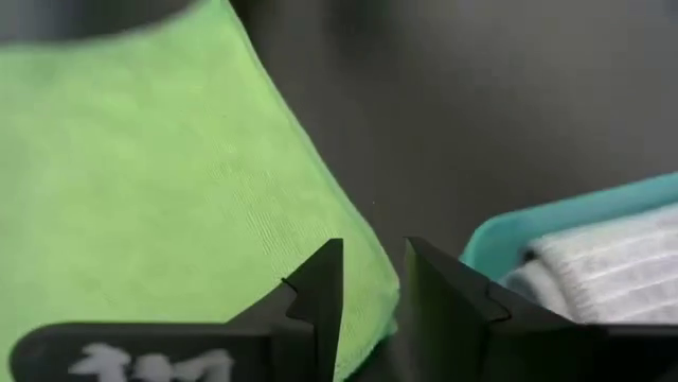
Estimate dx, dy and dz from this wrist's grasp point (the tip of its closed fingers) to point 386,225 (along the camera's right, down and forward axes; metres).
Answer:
(0.014, -0.001, 0.081)

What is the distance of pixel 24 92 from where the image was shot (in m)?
0.250

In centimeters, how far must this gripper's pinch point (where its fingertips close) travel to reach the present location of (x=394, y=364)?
7.3

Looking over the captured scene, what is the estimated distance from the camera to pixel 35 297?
0.171 m

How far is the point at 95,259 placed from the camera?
0.597 feet

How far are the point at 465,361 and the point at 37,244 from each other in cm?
22.5

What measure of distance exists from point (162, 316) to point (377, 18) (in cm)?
27.4

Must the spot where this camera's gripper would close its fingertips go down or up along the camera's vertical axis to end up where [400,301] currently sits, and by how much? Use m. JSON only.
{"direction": "down", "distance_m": 0.034}

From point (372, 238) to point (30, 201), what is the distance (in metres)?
0.202

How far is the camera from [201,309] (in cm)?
16.7

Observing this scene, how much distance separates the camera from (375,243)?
0.184 m

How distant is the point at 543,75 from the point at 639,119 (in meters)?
0.067

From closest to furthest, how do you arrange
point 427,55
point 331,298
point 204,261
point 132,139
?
point 331,298 < point 204,261 < point 132,139 < point 427,55

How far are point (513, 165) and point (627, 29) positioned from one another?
0.191m

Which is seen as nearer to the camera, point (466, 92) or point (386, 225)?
point (386, 225)

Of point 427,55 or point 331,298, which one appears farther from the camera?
point 427,55

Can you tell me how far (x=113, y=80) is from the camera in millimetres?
255

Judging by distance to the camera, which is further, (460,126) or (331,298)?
(460,126)

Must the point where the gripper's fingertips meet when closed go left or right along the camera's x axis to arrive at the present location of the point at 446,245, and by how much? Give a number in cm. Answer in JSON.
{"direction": "right", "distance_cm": 4.5}

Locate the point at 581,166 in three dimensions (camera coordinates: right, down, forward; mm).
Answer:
(147, -17, 210)

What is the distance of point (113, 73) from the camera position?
0.849 ft

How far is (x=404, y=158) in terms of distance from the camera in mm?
215

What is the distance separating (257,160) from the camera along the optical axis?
0.703 ft

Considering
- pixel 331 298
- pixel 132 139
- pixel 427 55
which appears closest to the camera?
pixel 331 298

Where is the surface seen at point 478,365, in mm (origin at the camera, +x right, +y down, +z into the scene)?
(25, 31, 62)

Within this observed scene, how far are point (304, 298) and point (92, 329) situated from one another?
0.037 m

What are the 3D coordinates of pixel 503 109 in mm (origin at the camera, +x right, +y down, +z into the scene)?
(111, -58, 237)
